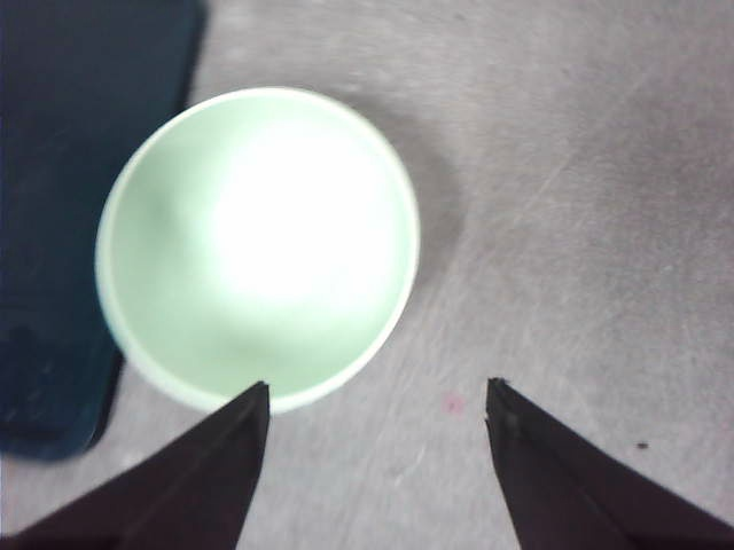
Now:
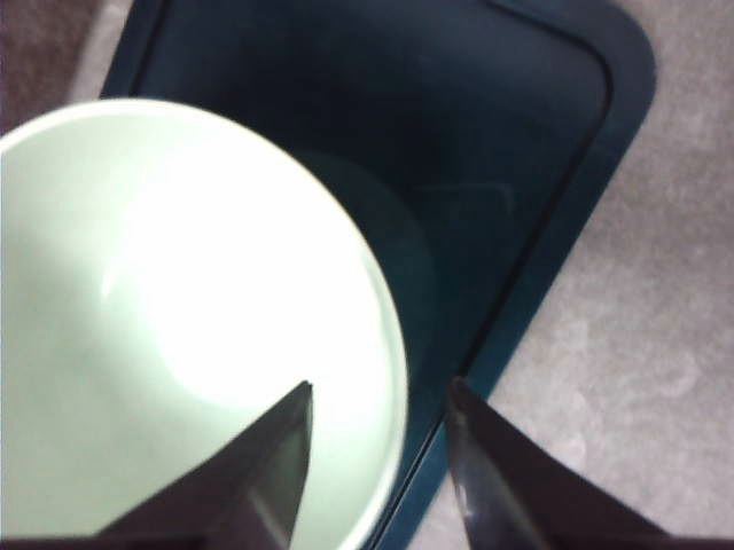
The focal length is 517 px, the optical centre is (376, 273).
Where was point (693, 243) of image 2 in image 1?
[245, 79]
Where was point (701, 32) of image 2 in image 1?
out of view
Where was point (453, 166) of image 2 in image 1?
[111, 74]
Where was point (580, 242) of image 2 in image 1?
[190, 95]
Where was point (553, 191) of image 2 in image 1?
[164, 71]
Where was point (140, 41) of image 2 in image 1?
out of view
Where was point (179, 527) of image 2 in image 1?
on the gripper
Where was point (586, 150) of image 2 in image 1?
[174, 46]
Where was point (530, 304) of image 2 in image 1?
hidden
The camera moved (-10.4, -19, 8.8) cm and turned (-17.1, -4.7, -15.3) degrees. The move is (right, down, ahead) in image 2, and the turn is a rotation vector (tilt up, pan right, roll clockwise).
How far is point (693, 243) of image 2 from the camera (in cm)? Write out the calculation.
Same point in image 1: (245, 79)
Lens distortion: small
With the camera's turn undone = (245, 79) rotated by (17.1, 4.7, 15.3) degrees = (357, -149)
Parallax in y = -149 - 243 = -392 px
Pixels from centre = -149 - 273 = -422 px
Depth = (focal length × move down - pixels from centre × move ahead) / parallax = (517 × (-19) - (-422) × 8.8) / (-392) = (-9823 - (-3713.6)) / (-392) = -6109.4 / (-392) = 15.6 cm
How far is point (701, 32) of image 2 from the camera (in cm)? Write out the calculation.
Same point in image 1: out of view, so can't triangulate
Depth ≈ 14.9 cm
